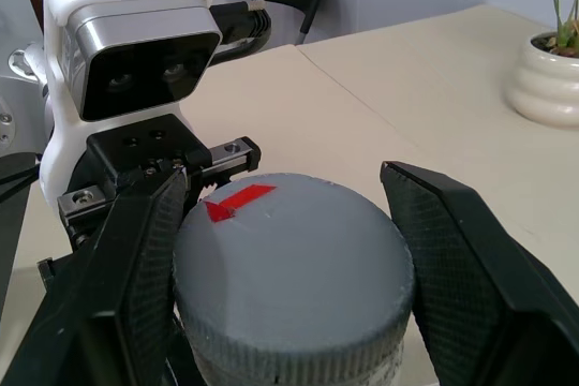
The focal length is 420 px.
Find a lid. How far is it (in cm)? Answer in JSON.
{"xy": [290, 260], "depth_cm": 7.8}
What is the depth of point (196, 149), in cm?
15.6
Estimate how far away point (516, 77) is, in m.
0.474
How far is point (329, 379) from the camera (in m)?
0.064
